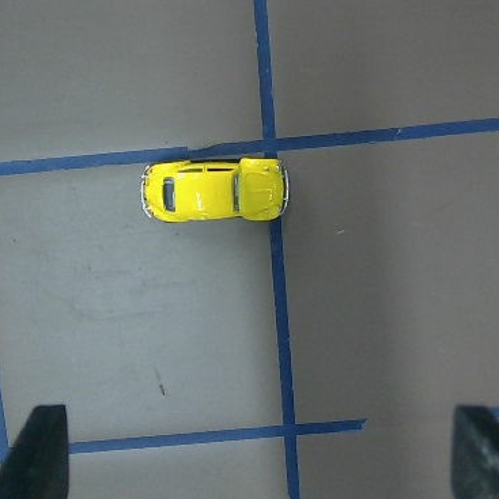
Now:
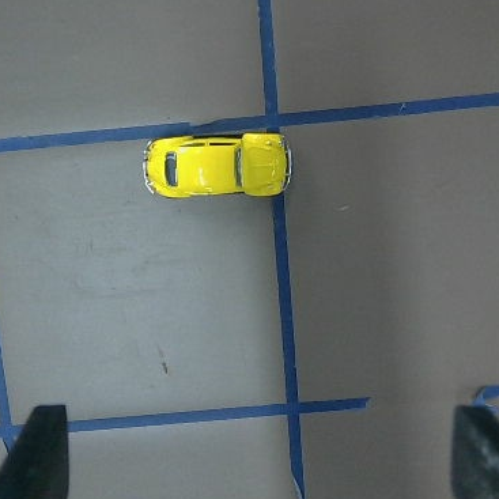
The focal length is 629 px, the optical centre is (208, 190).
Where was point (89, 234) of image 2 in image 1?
[87, 257]
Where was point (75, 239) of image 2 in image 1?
[73, 263]
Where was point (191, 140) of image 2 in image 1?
[188, 165]
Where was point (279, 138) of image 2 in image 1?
[276, 163]
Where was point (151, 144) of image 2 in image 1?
[149, 169]
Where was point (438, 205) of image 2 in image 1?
[434, 229]
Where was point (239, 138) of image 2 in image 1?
[237, 162]
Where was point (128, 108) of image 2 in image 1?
[126, 132]
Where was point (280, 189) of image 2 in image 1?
[277, 214]
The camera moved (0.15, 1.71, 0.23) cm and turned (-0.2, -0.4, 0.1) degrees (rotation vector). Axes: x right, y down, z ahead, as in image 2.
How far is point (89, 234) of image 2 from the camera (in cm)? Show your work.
Same point in image 1: (87, 257)
Lens distortion: small
Corrected for the turn = (87, 257) rotated by (0.2, 0.4, -0.1) degrees = (92, 255)
Disparity in y = 255 - 234 = 21 px
Pixels from centre = 255 - 190 = 65 px
Depth = (focal length · move down - pixels from centre · move ahead) / disparity = (629 · 1.71 - 65 · 0.23) / 21 = (1075.59 - 14.95) / 21 = 1060.64 / 21 = 50.5 cm
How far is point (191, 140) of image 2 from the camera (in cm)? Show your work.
Same point in image 1: (188, 165)
Lens distortion: small
Corrected for the turn = (188, 165) rotated by (0.2, 0.4, -0.1) degrees = (192, 163)
Disparity in y = 163 - 140 = 23 px
Pixels from centre = 163 - 190 = -27 px
Depth = (focal length · move down - pixels from centre · move ahead) / disparity = (629 · 1.71 - (-27) · 0.23) / 23 = (1075.59 - (-6.21)) / 23 = 1081.8 / 23 = 47.0 cm
